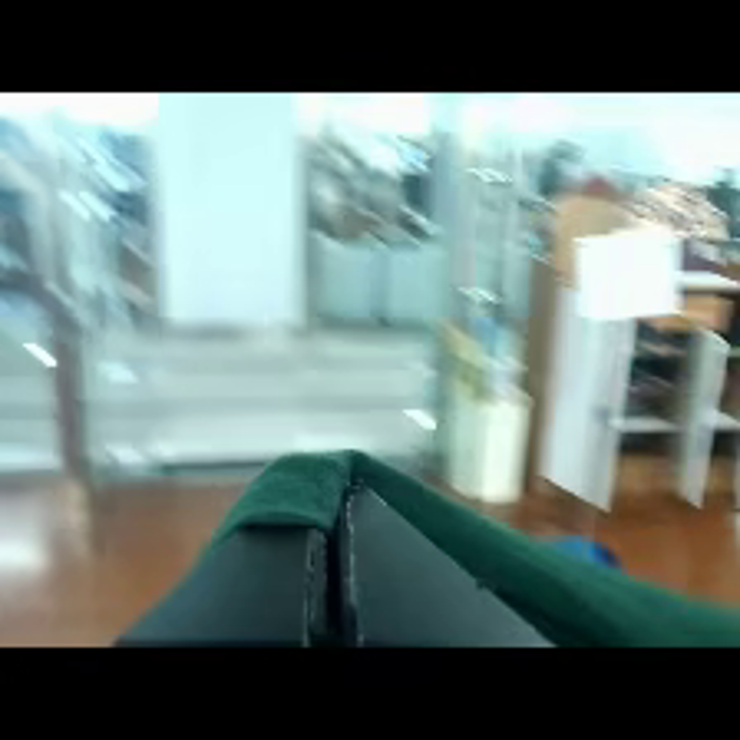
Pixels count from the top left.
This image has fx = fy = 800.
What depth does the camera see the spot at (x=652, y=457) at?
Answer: approx. 251 cm
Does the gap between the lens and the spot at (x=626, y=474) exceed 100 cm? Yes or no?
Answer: yes
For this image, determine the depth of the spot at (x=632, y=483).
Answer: approx. 250 cm
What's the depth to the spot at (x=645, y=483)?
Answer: approx. 251 cm
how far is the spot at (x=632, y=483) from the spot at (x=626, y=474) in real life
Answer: approx. 4 cm
